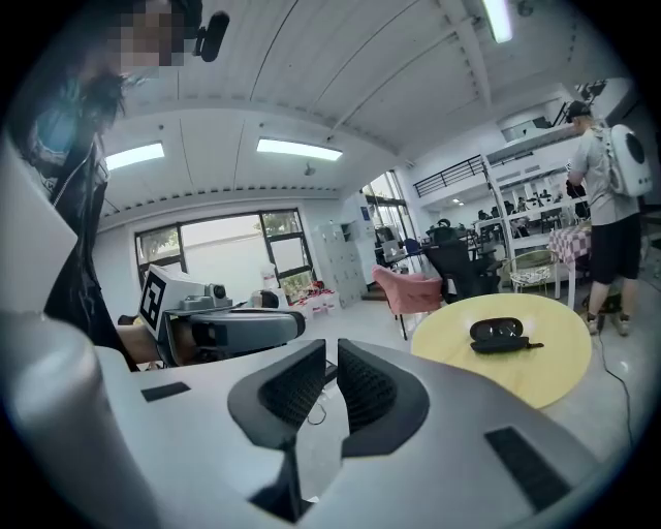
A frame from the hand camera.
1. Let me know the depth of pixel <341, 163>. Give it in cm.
Close to 273.8 cm.
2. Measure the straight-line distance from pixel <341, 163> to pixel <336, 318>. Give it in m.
The distance is about 2.960 m.
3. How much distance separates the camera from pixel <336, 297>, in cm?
Its depth is about 303.5 cm.
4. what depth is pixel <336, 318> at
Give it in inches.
The depth is 109.3 in.
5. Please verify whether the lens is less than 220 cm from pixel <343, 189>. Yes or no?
no
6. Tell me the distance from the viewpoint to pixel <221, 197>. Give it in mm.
Somewhere near 2377 mm.
